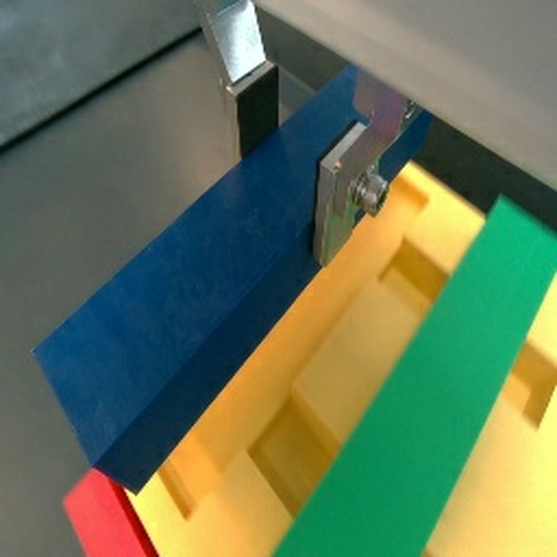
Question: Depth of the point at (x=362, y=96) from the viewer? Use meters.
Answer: 0.113 m.

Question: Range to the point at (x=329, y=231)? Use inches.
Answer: 4.7 in.

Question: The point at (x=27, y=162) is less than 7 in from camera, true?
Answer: No.

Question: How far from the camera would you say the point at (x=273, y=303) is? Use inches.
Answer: 4.9 in.

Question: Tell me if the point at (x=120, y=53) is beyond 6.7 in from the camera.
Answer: Yes.

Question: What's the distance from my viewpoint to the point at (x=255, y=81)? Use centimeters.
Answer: 12.5 cm.

